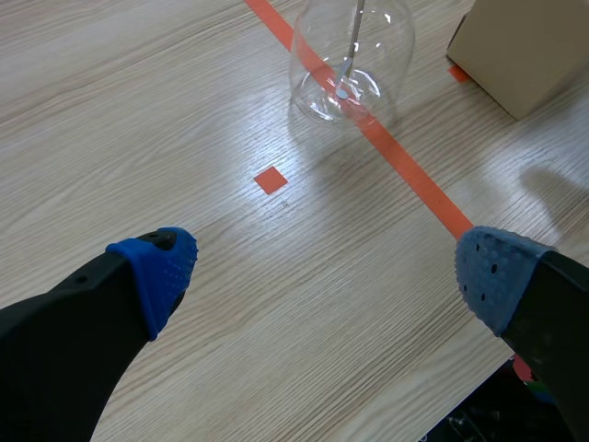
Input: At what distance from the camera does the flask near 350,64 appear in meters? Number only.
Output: 0.273
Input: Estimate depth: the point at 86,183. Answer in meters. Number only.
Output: 0.281
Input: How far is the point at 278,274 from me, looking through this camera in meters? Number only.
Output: 0.264
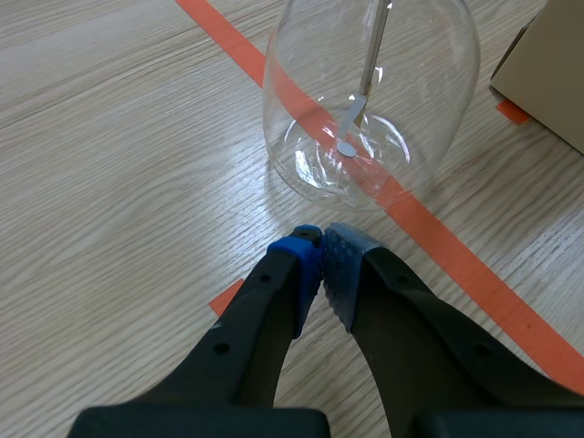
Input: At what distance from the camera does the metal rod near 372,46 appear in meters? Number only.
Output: 0.138
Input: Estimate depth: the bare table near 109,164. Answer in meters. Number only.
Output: 0.197
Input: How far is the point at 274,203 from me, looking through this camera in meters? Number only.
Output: 0.190
